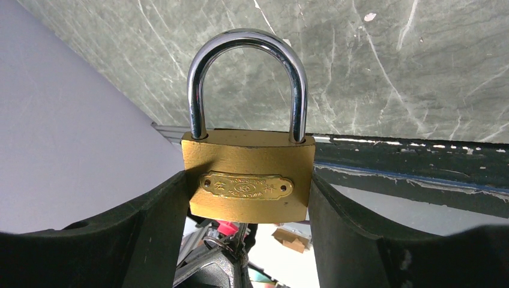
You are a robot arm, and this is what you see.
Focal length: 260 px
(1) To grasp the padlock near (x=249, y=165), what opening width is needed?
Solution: about 0.055 meters
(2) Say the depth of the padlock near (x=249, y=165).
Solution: about 0.129 meters
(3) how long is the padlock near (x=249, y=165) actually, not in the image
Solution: about 0.097 meters
